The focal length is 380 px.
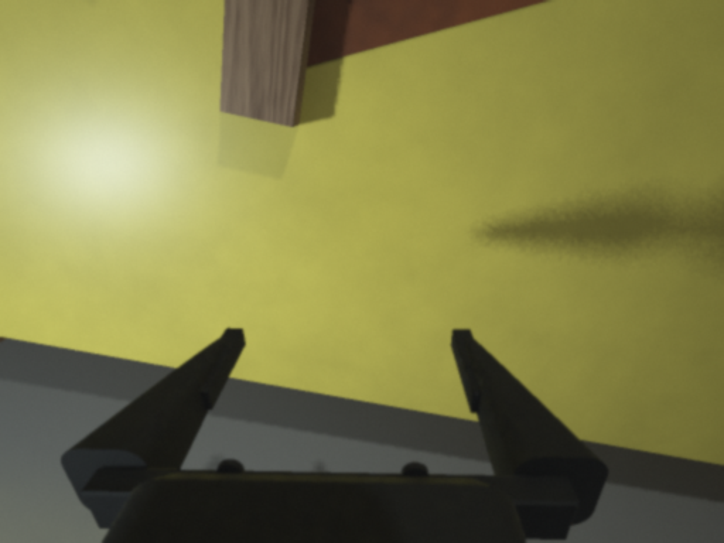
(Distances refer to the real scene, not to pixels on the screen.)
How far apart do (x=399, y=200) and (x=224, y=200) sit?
0.317ft

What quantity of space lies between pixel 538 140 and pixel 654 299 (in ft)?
0.411

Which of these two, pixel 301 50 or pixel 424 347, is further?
pixel 424 347

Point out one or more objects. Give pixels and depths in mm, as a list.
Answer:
- block (265,58): 164 mm

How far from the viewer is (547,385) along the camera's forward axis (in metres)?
0.258

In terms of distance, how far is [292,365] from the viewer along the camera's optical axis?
25.6 centimetres

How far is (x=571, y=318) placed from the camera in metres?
0.235

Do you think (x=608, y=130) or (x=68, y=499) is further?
(x=68, y=499)

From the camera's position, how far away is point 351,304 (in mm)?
235

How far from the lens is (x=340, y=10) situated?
0.561ft

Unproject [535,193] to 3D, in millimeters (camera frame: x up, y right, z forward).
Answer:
(42, 93, 204)

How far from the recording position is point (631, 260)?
0.218 meters

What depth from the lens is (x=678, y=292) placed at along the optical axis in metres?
0.226

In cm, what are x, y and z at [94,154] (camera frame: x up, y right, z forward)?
(6.2, -14.2, 20.1)

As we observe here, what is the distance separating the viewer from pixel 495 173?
0.200 metres

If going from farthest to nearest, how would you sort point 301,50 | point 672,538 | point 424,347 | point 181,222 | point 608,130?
point 672,538 → point 424,347 → point 181,222 → point 608,130 → point 301,50

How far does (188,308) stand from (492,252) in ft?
0.620

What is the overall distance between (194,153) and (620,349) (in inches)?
11.09
